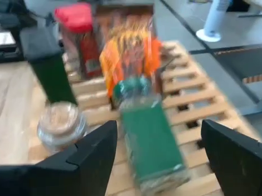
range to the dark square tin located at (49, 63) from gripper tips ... 5 inches
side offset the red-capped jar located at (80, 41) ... Left 3 inches
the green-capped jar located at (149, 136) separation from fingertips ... 2 inches
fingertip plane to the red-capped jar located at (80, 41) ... 5 inches
